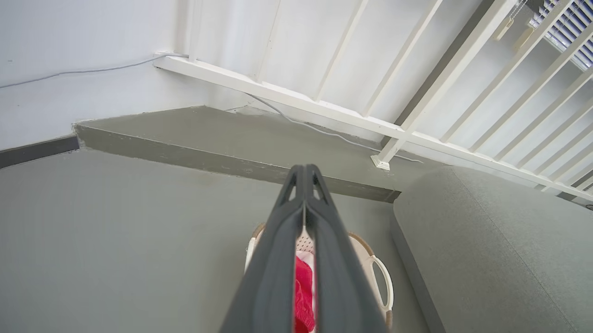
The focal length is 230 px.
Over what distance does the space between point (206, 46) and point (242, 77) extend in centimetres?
14.6

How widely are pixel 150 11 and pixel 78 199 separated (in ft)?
1.537

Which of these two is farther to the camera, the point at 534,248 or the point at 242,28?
the point at 242,28

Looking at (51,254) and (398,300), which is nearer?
(51,254)

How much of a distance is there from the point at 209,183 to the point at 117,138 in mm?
267

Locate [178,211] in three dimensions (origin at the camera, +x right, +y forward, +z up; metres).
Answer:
(-0.297, 0.570, -0.135)

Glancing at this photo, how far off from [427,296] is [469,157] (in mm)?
728

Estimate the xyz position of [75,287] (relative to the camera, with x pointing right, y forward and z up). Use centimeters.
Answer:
(-39.8, 38.5, -23.6)

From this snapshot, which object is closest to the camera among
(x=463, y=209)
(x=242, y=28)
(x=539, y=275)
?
(x=539, y=275)

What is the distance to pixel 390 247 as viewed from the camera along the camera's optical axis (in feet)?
2.411

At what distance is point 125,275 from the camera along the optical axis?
43.1cm

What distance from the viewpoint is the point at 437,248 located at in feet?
1.783

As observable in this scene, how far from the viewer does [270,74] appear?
919mm

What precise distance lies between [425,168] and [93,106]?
4.308ft

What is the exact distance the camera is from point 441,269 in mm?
519

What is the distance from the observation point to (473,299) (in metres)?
0.437

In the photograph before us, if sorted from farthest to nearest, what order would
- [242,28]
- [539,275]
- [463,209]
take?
[242,28] > [463,209] > [539,275]

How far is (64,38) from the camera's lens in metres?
0.426

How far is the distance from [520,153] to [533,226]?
0.875 m

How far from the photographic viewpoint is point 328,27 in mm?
834

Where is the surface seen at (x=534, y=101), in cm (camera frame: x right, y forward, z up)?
(104.5, 92.6, 24.7)

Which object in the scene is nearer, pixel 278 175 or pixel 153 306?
pixel 153 306

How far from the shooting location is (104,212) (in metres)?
0.501
